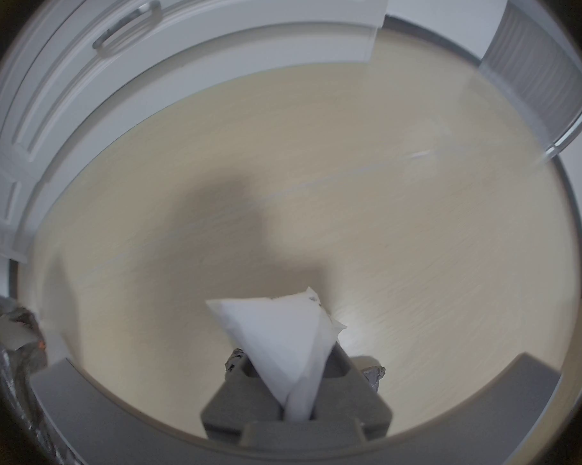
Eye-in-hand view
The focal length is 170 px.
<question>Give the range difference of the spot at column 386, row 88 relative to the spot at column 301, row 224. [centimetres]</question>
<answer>7.9</answer>
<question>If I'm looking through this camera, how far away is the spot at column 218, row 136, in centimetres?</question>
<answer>17.1</answer>
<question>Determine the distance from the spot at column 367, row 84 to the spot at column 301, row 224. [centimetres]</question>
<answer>29.7</answer>
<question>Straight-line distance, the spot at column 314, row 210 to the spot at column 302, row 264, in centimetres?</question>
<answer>4.8</answer>
